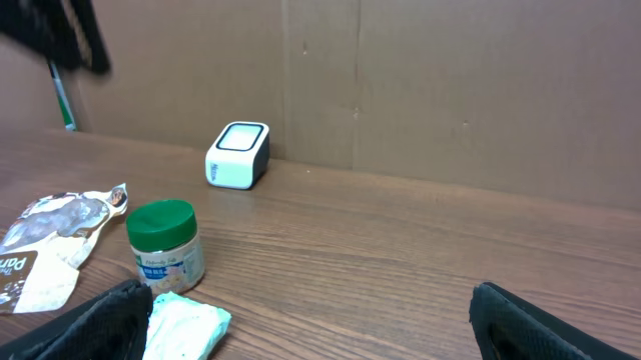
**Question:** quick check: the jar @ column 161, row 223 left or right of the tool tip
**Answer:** Left.

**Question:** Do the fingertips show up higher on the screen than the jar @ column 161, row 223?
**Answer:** No.

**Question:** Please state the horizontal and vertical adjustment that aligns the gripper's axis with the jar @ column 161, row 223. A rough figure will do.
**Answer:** 16cm to the left, 10cm down.

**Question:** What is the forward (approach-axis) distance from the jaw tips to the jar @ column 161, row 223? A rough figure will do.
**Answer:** Around 20cm.

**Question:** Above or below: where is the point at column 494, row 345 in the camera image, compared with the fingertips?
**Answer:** Below.

